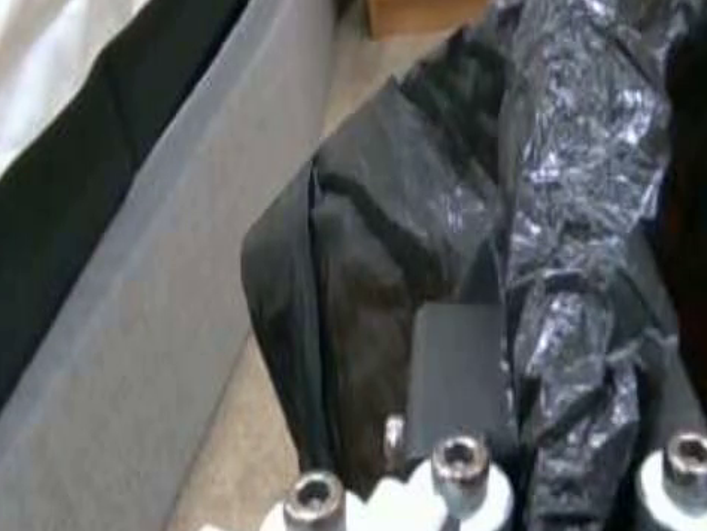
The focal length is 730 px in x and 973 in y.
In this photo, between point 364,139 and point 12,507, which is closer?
point 364,139

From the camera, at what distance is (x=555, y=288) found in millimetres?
101

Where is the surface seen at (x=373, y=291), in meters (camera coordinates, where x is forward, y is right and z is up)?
(0.161, 0.005, -0.004)

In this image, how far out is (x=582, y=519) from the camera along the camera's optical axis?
0.283 ft

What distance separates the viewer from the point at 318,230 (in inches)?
6.66

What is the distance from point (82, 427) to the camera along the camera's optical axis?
21.41 inches

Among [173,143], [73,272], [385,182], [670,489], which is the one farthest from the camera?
[173,143]

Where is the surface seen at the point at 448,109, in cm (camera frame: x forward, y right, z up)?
(15.7, 2.1, 2.5)

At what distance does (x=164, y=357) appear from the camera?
65.3cm

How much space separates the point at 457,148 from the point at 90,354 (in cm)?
45.6

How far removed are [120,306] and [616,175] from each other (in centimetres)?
53.2

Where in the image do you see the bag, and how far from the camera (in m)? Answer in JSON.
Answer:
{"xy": [582, 205], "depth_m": 0.107}

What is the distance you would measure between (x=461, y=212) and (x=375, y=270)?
22mm

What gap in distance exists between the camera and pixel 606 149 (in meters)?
0.11

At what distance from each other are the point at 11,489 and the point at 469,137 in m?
0.42

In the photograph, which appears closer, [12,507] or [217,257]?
[12,507]

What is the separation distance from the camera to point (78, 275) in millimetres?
582

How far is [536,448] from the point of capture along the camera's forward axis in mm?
91
